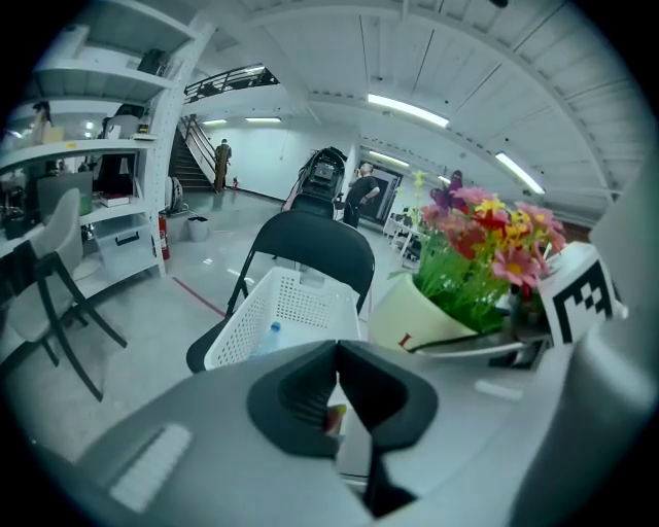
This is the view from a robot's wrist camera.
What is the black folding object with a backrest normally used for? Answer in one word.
Sitting
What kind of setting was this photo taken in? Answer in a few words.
A large indoor workshop or warehouse
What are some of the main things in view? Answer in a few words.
Flowers, folding chair, plastic basket, shelves, people
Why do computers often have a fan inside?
A fan moves air over the hot parts to keep them from overheating.
What is the depth value of the basket at (292, 306) (mm)? Tell me briefly.
The camera is 511 mm from the basket at (292, 306).
What distance is the flower pot at (409, 313) from the camera at (mm)? Tell me briefly.
Estimated at 137 mm.
Report the depth value at the point at (290, 225). Answer in mm. Tell me briefly.
I'd say 532 mm.
